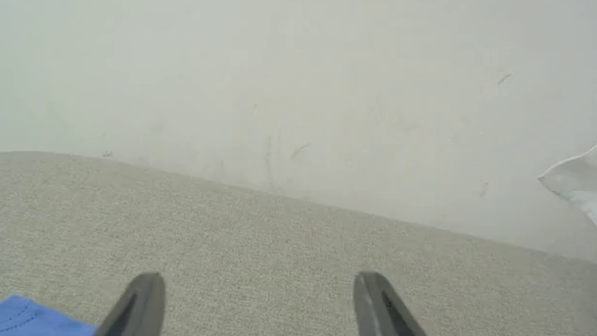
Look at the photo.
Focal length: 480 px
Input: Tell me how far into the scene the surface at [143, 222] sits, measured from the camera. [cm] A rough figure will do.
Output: 36 cm
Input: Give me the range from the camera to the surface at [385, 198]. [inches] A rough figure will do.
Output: 24 in
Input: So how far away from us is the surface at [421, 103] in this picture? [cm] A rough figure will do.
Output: 56 cm
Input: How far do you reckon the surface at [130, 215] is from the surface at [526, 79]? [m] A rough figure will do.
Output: 0.43 m
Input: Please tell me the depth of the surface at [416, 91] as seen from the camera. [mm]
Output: 554 mm
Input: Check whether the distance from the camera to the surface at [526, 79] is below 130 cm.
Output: yep
